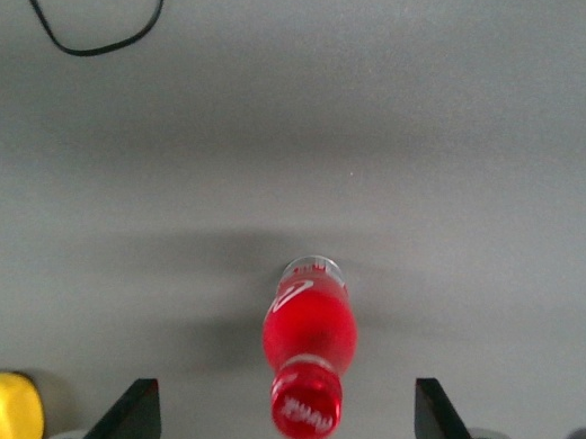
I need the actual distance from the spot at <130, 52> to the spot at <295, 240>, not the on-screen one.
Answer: roughly 18.1 centimetres
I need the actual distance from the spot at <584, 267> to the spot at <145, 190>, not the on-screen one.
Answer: roughly 33.7 centimetres
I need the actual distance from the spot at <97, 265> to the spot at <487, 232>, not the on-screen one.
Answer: roughly 29.8 centimetres
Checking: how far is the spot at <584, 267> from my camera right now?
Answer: Its depth is about 31.9 centimetres.
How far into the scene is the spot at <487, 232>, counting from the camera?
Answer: Its depth is about 32.0 centimetres.
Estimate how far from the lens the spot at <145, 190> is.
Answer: The depth is 33.0 centimetres.
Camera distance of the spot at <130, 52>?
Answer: 32.1 centimetres, roughly.
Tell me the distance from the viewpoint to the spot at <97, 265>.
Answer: It's 33.7 centimetres away.
